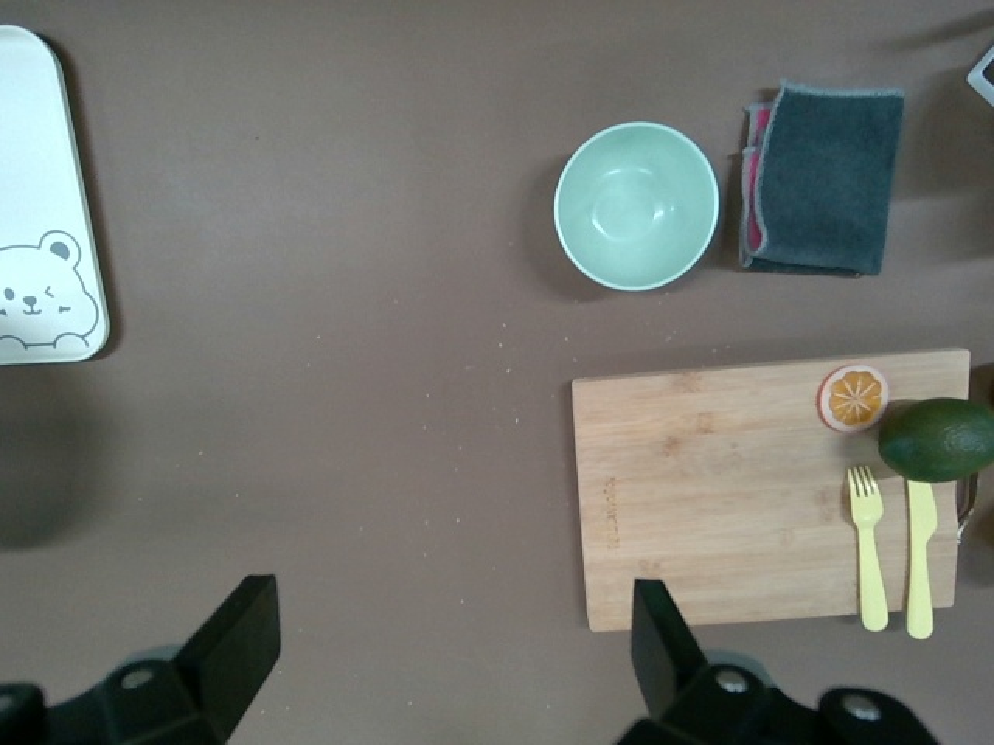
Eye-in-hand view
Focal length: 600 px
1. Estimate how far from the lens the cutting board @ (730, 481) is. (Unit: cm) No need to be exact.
It's roughly 52 centimeters from the lens.
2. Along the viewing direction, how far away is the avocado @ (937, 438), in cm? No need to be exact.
It's 45 centimeters away.
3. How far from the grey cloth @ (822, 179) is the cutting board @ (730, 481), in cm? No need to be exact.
Estimated: 26 centimeters.
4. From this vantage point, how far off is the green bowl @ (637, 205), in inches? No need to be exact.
Looks like 19 inches.
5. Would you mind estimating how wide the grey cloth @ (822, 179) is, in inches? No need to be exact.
5 inches or so.
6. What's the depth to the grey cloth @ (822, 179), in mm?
About 462 millimeters.
